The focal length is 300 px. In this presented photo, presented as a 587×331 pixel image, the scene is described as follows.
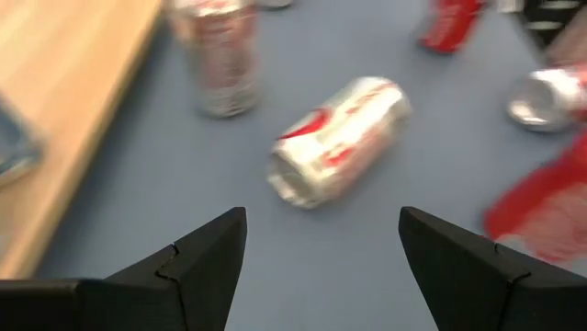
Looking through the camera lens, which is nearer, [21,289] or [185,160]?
[21,289]

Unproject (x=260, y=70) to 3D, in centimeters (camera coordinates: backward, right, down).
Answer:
(-34.0, -3.8, -10.8)

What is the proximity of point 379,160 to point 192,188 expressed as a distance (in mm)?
171

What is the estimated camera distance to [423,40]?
0.40 meters

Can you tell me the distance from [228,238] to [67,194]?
0.17m

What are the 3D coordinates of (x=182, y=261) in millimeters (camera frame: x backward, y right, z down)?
(-65, -24, 21)

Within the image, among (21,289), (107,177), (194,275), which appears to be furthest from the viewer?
(107,177)

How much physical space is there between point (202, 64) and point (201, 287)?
0.21 meters

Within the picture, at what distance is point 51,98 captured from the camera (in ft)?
0.74

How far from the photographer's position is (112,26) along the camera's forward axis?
28.5 centimetres

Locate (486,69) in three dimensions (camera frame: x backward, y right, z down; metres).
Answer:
(-0.390, 0.256, -0.127)

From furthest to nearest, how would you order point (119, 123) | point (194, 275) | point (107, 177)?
point (119, 123) > point (107, 177) > point (194, 275)

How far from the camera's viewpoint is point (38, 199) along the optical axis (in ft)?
0.59

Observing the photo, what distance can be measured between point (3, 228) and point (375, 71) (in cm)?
35.9

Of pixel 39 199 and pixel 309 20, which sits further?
pixel 309 20

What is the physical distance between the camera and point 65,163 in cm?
19.7

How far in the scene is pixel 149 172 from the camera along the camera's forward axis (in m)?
0.25

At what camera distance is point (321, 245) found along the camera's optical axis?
229mm

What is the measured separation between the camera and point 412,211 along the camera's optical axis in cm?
9.9

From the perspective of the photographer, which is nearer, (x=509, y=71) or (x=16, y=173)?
(x=16, y=173)

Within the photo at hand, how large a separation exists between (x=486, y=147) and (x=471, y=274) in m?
0.29

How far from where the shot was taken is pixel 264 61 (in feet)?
1.15

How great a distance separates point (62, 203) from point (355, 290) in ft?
0.67
